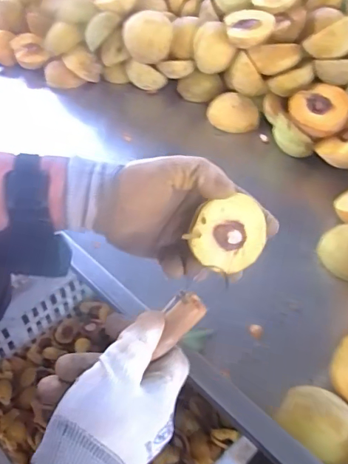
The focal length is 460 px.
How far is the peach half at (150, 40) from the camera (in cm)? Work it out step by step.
Endpoints: (147, 10), (147, 64)
Physical size ≈ 8.2 cm
Size in pixels = 64 − 10 = 54 px
Distance = focal length × physical size ÷ size in pixels = 460 × 8.2 ÷ 54 = 69.9 cm
